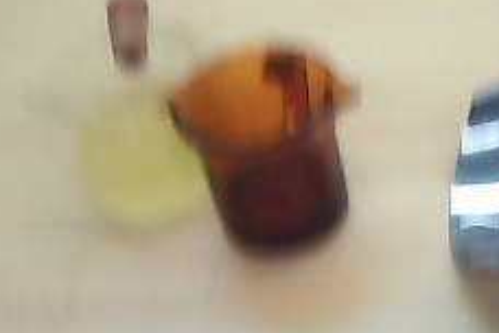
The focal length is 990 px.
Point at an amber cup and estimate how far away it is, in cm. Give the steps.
Pixel: (254, 108)
Edge pixels: (237, 50), (324, 232)
Apparent size = √((324 - 237)² + (232 - 50)²) = 202 px
Physical size ≈ 7.4 cm
Distance = focal length × physical size / apparent size = 990 × 7.4 / 202 = 36.3 cm
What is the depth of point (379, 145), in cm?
40.3
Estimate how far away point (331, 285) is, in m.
0.350
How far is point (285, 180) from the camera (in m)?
0.343
